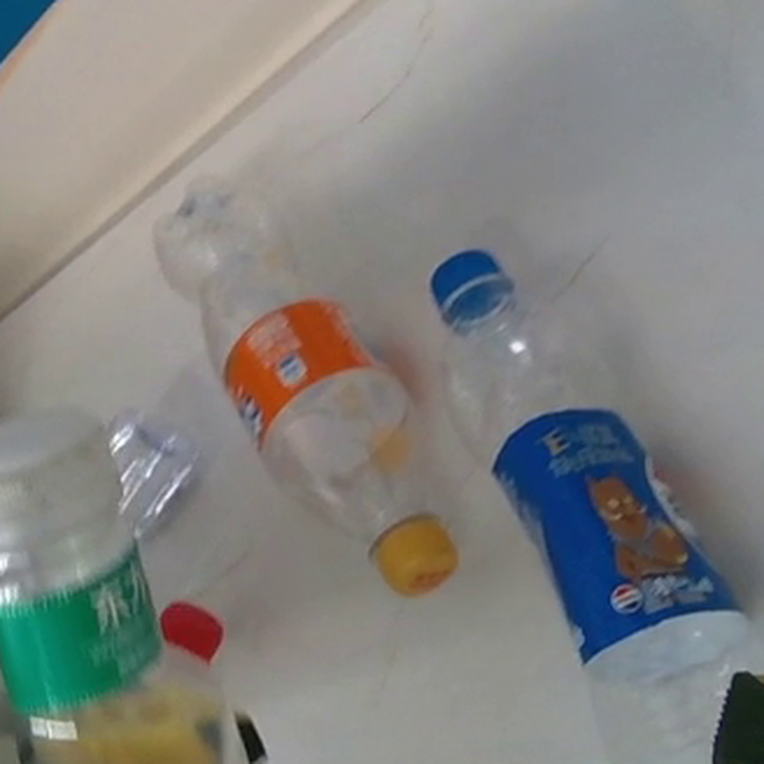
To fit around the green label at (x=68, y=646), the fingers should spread 3 centimeters.
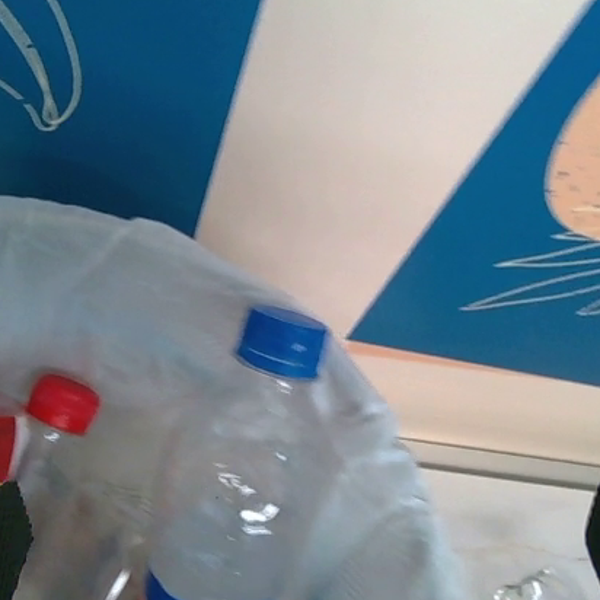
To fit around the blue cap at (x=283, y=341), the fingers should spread 3 centimeters.
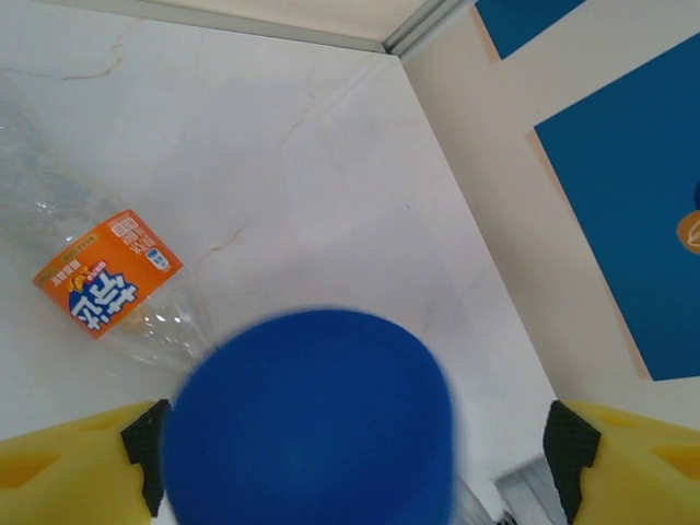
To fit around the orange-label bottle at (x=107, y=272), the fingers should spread 7 centimeters.
